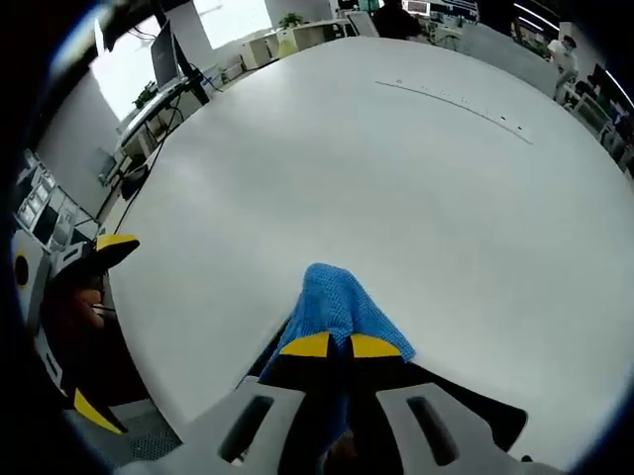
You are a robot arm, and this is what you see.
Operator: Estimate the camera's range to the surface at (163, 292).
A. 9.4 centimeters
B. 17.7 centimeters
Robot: B.
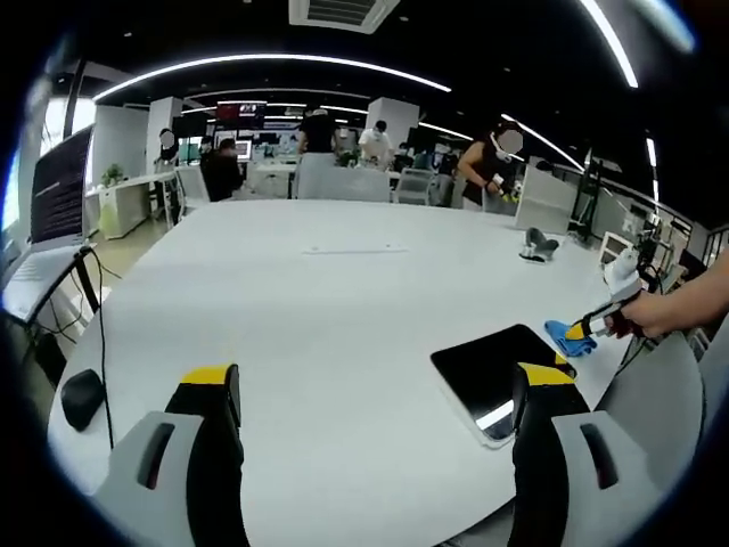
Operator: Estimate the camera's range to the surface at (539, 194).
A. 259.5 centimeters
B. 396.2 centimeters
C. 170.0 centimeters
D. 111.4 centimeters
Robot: D.
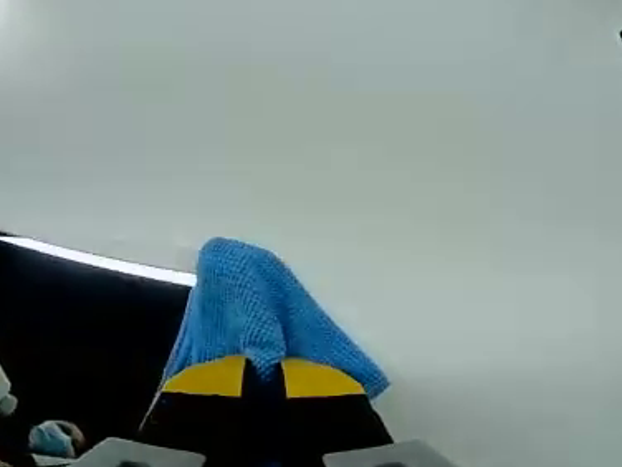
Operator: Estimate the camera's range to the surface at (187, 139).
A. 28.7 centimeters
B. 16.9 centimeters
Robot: B.
